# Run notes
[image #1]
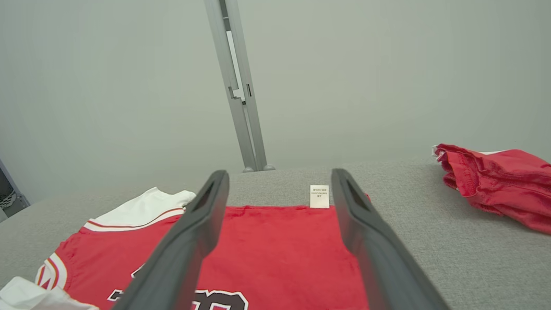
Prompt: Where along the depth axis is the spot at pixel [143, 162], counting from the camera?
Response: 88.4 centimetres

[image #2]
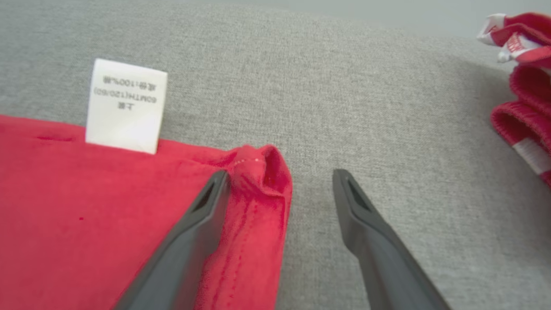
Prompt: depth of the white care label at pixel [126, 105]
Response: 9.7 centimetres

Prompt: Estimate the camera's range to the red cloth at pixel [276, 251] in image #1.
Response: 29.3 centimetres

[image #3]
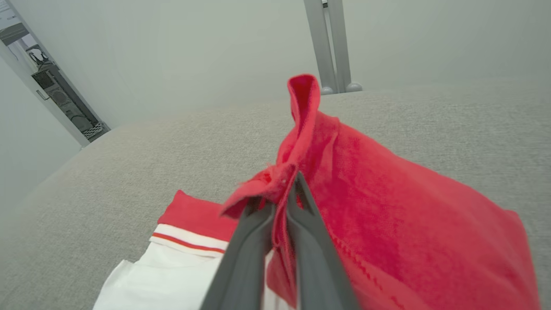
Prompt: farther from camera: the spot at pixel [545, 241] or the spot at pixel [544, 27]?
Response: the spot at pixel [544, 27]

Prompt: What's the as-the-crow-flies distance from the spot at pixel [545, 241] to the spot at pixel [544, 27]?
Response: 55.0 centimetres

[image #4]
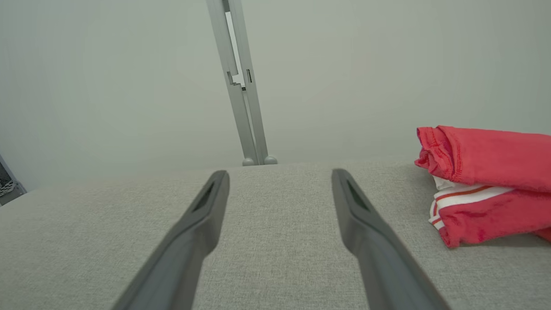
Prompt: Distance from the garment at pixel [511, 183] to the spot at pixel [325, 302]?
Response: 20.2 centimetres

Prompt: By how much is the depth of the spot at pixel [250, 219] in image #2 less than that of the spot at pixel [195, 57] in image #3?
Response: 65.5 centimetres

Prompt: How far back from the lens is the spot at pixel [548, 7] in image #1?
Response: 59.1 centimetres

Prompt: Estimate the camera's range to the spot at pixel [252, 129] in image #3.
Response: 35.2 centimetres

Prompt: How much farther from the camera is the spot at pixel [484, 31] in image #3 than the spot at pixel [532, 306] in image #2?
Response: 40.7 centimetres

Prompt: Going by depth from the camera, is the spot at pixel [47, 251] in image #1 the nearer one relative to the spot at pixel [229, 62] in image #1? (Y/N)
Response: Y

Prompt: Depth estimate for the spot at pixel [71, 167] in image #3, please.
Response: 46.4 centimetres

